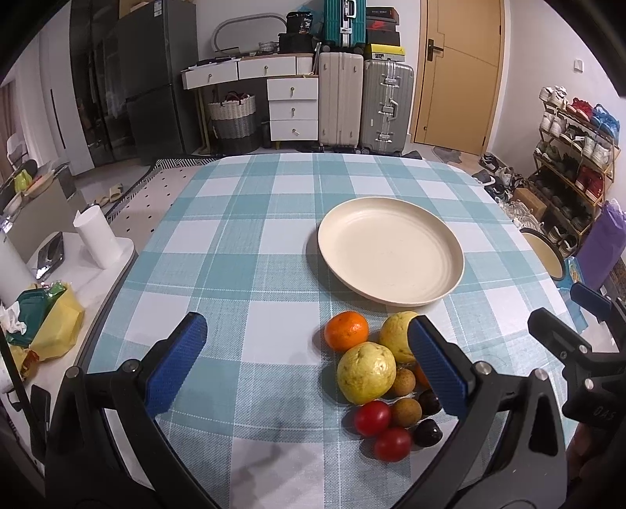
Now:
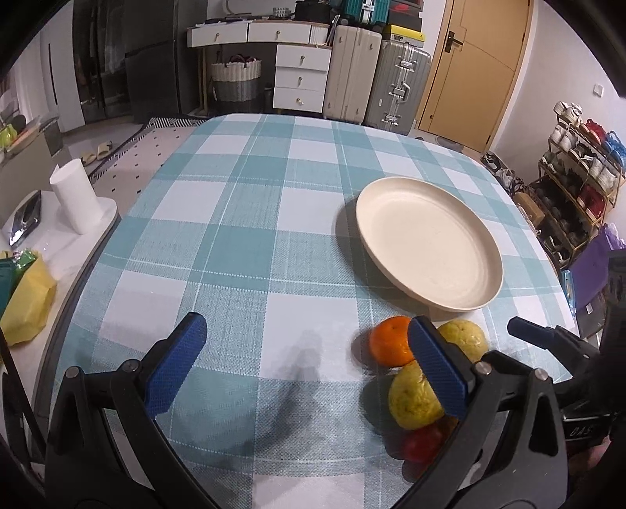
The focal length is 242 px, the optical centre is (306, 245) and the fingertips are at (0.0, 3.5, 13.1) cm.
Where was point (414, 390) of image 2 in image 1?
[350, 365]
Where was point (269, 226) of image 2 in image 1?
[253, 252]
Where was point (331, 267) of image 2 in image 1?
[299, 279]
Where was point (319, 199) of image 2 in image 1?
[294, 226]
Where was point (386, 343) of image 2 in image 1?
[334, 332]
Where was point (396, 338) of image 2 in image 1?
[340, 327]
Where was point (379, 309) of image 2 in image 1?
[338, 309]
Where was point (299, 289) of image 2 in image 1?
[274, 297]
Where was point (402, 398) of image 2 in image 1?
[342, 373]
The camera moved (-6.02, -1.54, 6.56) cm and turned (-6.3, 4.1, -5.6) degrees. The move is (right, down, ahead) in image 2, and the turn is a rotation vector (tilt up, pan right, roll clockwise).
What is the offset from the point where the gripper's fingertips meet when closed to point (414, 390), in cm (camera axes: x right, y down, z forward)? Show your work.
Same point in image 1: (350, 365)
Lens distortion: too large to triangulate
Estimated depth ≈ 13.7 cm
Right of the camera ≈ 7.7 cm
Down from the camera ≈ 10.3 cm
From the fingertips = (right, down, depth) − fingertips = (7.7, 10.3, 13.7) − (0.0, 3.5, 13.1) = (7.7, 6.8, 0.6) cm
Would the fingertips close on that exact spot? no
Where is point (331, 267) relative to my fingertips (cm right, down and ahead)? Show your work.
Same point in image 1: (299, 279)
Lens distortion: small
Without the rotation = (299, 279) rotated by (6.3, -4.1, 5.6) degrees = (280, 251)
Parallax in x = 280 − 331 = -51 px
Pixels from centre = 280 − 306 = -26 px
Depth = (focal length × move right − pixels from centre × move ahead) ÷ parallax = (242 × (-6.02) − (-26) × 6.56) ÷ (-51) = (-1456.84 − (-170.56)) ÷ (-51) = -1286.28 ÷ (-51) = 25.2 cm
Right of the camera = (x − centre x) × depth ÷ focal length = (331 − 306) × 25.2 ÷ 242 = 2.6 cm
Down from the camera = (y − centre y) × depth ÷ focal length = (267 − 245) × 25.2 ÷ 242 = 2.3 cm
From the fingertips = (right, down, depth) − fingertips = (2.6, 2.3, 25.2) − (0.0, 3.5, 13.1) = (2.6, -1.2, 12.1) cm
Would the fingertips close on that exact spot? no
